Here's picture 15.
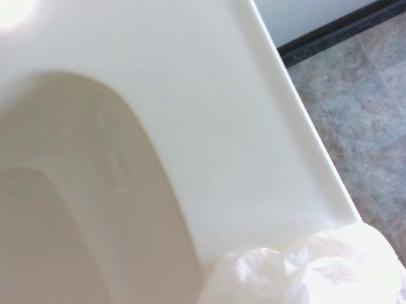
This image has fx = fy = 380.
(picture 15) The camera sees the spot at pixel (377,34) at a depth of 116 centimeters.
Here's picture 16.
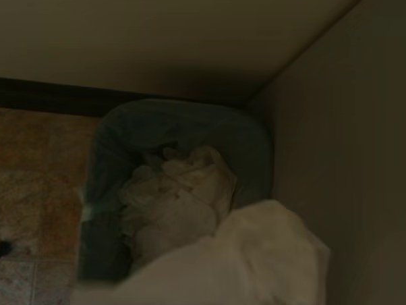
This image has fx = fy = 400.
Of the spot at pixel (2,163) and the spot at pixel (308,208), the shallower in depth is the spot at pixel (308,208).
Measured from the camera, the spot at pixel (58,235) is 103 centimeters away.
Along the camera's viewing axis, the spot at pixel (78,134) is 105 centimeters out.
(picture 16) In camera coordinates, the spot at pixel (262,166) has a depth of 64 centimeters.
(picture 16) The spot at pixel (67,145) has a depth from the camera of 104 centimeters.
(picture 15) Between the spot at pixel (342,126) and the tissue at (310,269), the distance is 97 centimeters.
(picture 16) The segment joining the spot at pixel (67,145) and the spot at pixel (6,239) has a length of 28 centimeters.
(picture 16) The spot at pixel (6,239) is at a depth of 101 centimeters.
